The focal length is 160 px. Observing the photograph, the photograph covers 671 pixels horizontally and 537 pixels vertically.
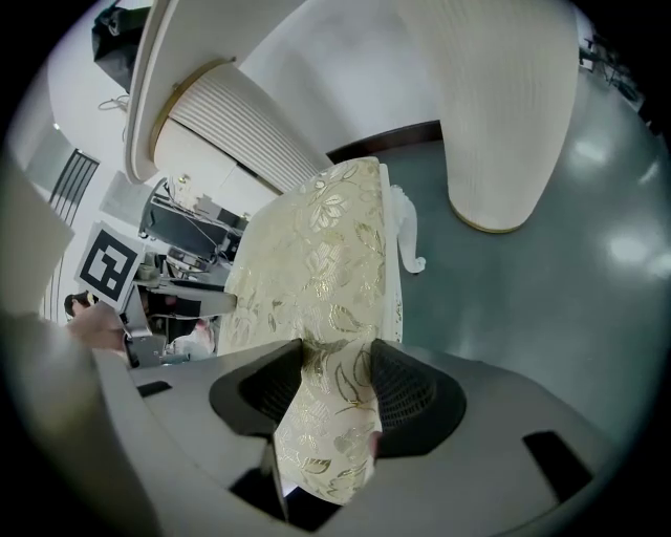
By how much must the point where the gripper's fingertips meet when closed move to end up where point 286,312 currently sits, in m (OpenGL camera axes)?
(-0.030, 0.017, -0.011)

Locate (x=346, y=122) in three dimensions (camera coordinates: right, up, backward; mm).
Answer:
(56, 697, -611)

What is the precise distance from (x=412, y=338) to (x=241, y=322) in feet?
1.487

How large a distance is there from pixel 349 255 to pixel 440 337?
17.50 inches

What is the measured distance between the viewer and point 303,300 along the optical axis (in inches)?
4.40

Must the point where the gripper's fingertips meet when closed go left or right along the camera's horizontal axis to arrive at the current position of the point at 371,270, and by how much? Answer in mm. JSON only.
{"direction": "right", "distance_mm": 31}

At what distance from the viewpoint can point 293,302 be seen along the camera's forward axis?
0.381 ft

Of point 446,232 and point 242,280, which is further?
point 446,232

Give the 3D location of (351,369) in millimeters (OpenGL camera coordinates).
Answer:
(10, -64, -87)

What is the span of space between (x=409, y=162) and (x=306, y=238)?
738 mm

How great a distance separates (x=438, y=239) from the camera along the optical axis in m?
0.455

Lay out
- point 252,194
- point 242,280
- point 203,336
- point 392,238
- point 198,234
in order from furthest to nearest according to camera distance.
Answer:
point 198,234 → point 203,336 → point 252,194 → point 242,280 → point 392,238

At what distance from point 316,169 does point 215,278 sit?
1.903 m

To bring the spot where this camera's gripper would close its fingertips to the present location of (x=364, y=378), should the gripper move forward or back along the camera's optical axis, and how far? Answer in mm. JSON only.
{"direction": "back", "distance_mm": 22}

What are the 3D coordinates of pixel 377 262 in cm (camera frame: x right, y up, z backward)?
(2.9, 0.2, -10.3)

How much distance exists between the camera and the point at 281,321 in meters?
0.118

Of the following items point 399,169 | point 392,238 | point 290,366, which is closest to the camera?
point 290,366

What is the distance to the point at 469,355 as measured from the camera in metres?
0.316

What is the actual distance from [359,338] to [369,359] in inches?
0.58

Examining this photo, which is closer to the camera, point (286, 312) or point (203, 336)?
point (286, 312)

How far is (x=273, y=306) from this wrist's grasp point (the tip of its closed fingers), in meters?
0.053

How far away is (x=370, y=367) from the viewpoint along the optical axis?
86mm

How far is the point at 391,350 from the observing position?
0.238 feet

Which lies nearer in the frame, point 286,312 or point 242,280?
point 286,312

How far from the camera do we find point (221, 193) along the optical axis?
40.2cm

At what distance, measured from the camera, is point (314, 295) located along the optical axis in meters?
0.109

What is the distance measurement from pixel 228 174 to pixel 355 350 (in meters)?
0.507
